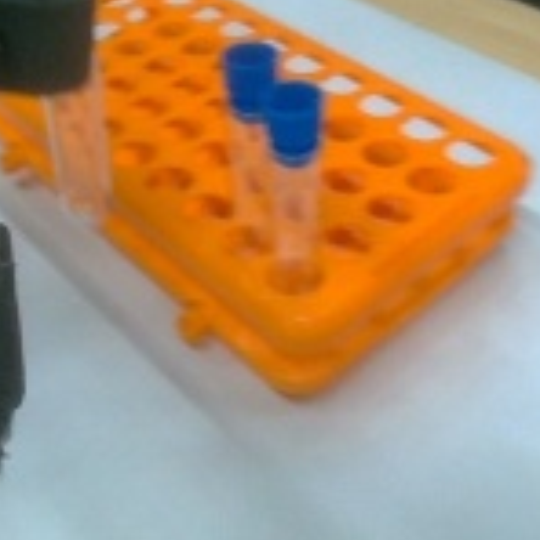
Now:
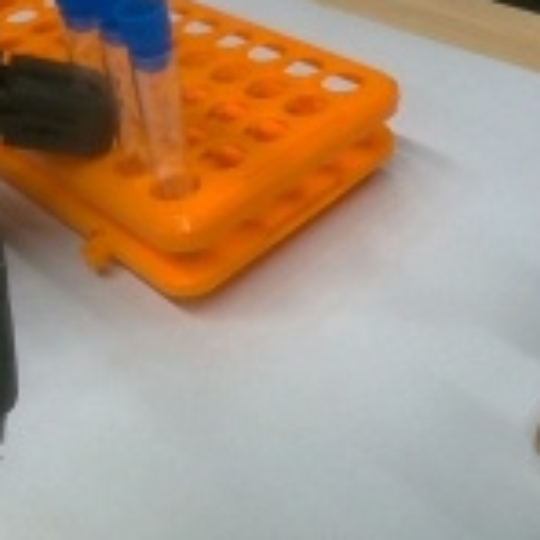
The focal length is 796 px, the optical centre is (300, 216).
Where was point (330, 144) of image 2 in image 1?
[462, 229]
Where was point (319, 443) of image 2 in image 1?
out of view
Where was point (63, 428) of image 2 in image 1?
out of view
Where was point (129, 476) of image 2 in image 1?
out of view
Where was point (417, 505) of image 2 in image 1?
out of view
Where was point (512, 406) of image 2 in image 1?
out of view
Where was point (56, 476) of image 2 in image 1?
out of view
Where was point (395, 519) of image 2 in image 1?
out of view
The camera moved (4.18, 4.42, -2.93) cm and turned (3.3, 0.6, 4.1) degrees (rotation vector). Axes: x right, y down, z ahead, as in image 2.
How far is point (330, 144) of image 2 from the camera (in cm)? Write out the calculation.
Same point in image 1: (462, 229)
Lens distortion: small
Corrected for the turn = (462, 229) rotated by (-3.3, -0.6, -4.1) degrees = (456, 264)
Shift in x = 456 − 330 = 126 px
Pixels from centre = 456 − 300 = 156 px
Depth = (focal length × move right − pixels from centre × move ahead) ÷ shift = (796 × 4.18 − 156 × (-2.93)) ÷ 126 = (3327.28 − (-457.08)) ÷ 126 = 3784.36 ÷ 126 = 30.0 cm
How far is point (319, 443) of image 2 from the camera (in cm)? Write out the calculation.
Same point in image 1: out of view, so can't triangulate
Estimated depth ≈ 24.9 cm
